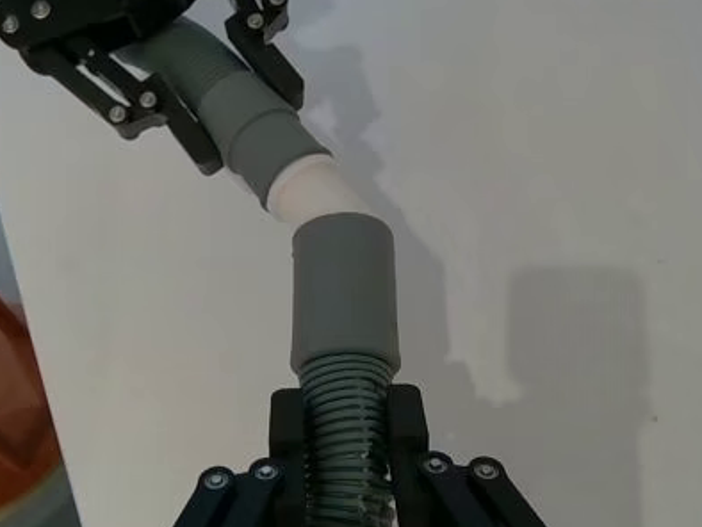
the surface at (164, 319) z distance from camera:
333 mm.
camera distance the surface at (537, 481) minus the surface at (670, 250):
-63 mm.
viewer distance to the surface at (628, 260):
330 mm.
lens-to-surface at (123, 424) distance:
307 mm.
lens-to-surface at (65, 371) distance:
325 mm.
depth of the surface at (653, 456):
271 mm.
